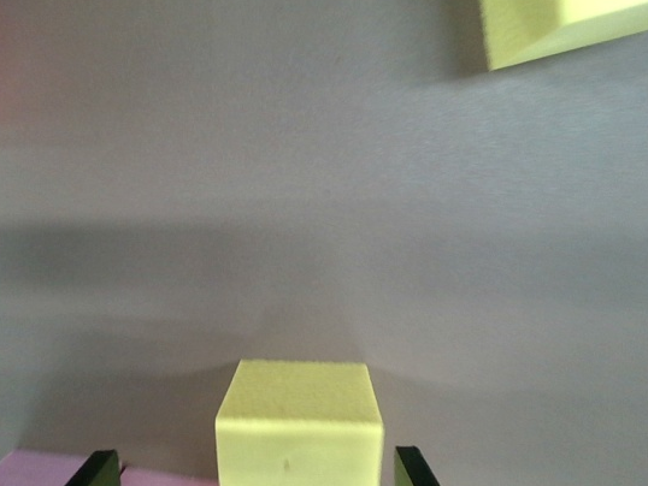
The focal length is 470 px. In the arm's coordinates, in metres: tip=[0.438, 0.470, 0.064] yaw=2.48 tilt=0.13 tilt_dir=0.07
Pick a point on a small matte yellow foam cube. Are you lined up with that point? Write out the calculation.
Small matte yellow foam cube: at (300, 432)
Going straight down, the gripper lands at: (258, 455)
Gap right in the image ≈ 0.015 m
Gap up in the image ≈ 0.009 m
Image right, in the arm's axes = (cos(yaw), sin(yaw)) = (cos(2.48), sin(2.48)) = (-0.789, 0.614)
Image up, in the arm's axes = (-sin(yaw), cos(yaw)) = (-0.614, -0.789)
Move = gap right × image right + gap up × image up = 0.015 × (-0.789, 0.614) + 0.009 × (-0.614, -0.789) = (-0.017, 0.002) m
Goal = tip + move = (0.438, 0.470) + (-0.017, 0.002) = (0.421, 0.472) m
Distance to move = √((-0.017)² + 0.002²) = 0.017 m
Lined up (within 0.02 m)? 0.017 < 0.02, so yes
